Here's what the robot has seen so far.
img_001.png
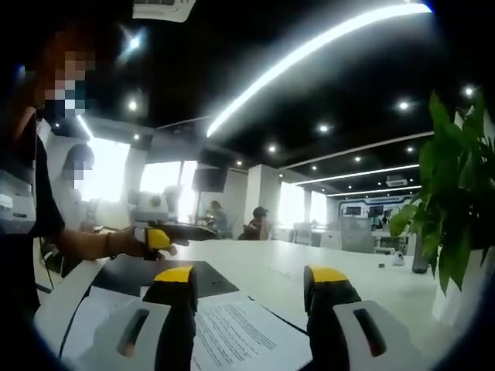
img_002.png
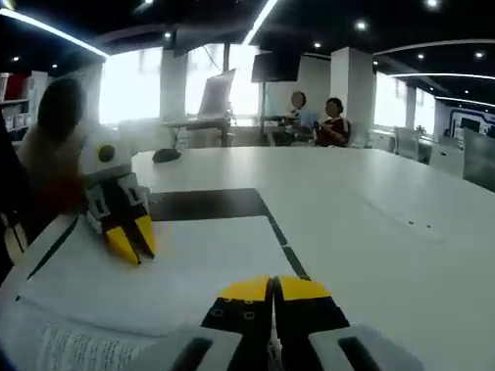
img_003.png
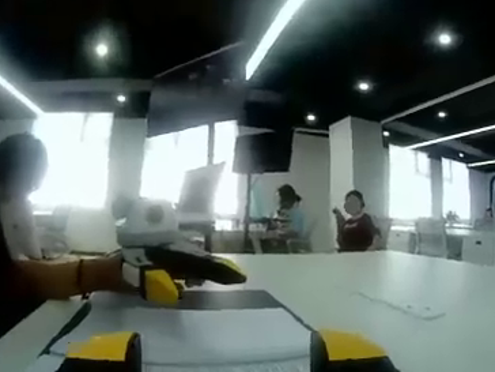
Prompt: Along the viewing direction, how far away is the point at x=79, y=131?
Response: 426 cm

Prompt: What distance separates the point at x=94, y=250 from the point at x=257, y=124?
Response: 352 cm

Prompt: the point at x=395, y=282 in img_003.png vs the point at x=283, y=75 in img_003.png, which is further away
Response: the point at x=283, y=75 in img_003.png

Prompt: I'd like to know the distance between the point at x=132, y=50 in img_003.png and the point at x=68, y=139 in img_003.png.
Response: 220 cm

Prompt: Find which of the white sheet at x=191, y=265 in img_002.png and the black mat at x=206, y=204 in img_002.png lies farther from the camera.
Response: the black mat

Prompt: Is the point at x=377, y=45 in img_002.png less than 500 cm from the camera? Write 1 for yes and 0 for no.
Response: 1

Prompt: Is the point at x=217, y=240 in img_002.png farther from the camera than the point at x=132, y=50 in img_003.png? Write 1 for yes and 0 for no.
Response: 0

